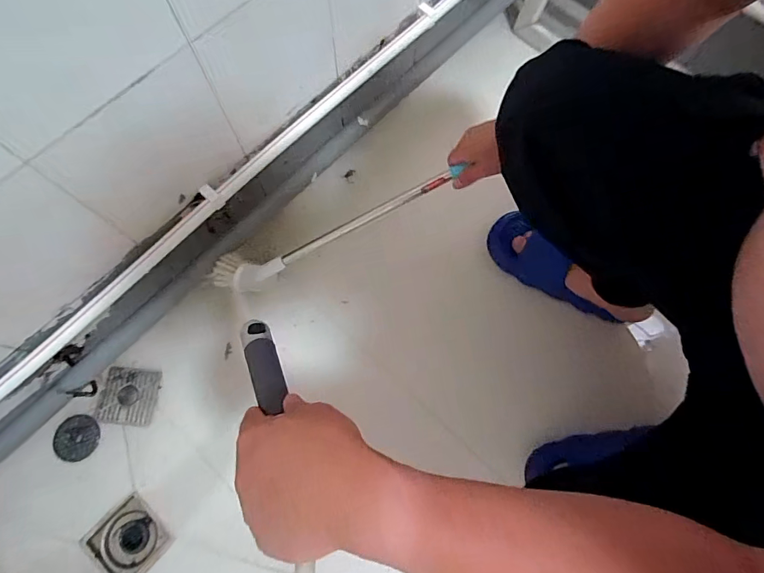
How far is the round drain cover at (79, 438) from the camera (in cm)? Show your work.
Edge pixels: (77, 414), (76, 462)
Actual span ≈ 7.9 cm
Span in pixels = √((77 - 76)² + (462 - 414)²) = 48 px
Focal length ≈ 420 px
Distance = focal length · actual span / span in pixels = 420 · 7.9 / 48 = 69.1 cm
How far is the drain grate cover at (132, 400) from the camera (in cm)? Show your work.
Edge pixels: (98, 396), (158, 396)
Actual span ≈ 10.1 cm
Span in pixels = 158 - 98 = 60 px
Distance = focal length · actual span / span in pixels = 420 · 10.1 / 60 = 70.7 cm
